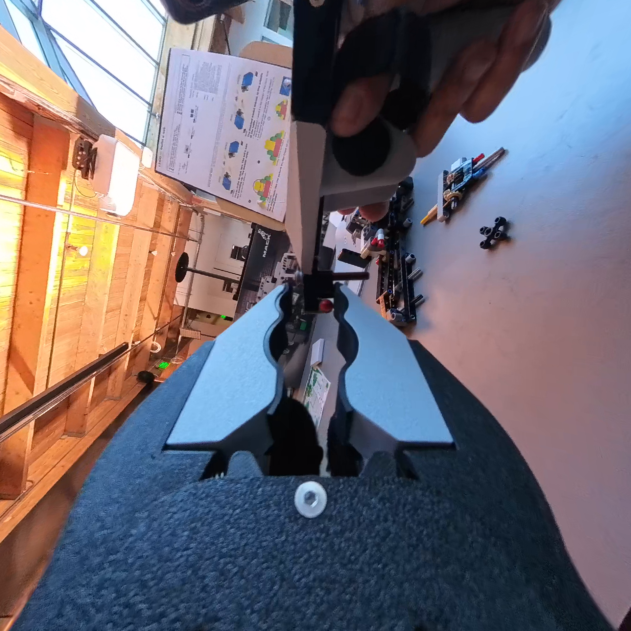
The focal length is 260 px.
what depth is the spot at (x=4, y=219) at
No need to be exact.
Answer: roughly 266cm
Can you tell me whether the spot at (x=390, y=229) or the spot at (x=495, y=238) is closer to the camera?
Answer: the spot at (x=495, y=238)
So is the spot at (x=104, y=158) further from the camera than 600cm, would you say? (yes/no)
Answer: no
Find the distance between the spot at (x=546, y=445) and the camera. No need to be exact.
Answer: roughly 13cm
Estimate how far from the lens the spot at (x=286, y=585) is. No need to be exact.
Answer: roughly 4cm
